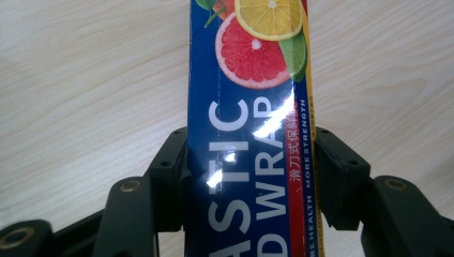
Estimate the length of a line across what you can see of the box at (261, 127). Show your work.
True size ≈ 4.5 cm
Edge pixels: (189, 128), (314, 127)
Size in pixels = √((314 - 189)² + (128 - 127)²) = 125 px
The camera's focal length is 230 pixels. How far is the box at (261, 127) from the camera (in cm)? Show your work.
Depth = focal length · true size / size in pixels = 230 · 4.5 / 125 = 8.3 cm
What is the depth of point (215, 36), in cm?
8.9
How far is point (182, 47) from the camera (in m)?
0.206
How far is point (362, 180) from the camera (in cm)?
7.0
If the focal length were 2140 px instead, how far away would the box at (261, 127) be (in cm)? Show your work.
Depth = focal length · true size / size in pixels = 2140 · 4.5 / 125 = 77.0 cm
